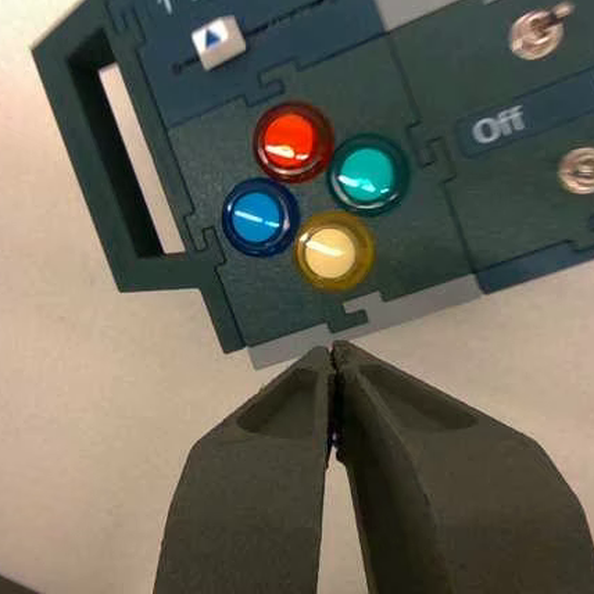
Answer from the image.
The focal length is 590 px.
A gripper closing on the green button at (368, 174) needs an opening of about 3.1 cm.
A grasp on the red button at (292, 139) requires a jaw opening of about 3.2 cm.
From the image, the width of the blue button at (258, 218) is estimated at 3.1 cm.
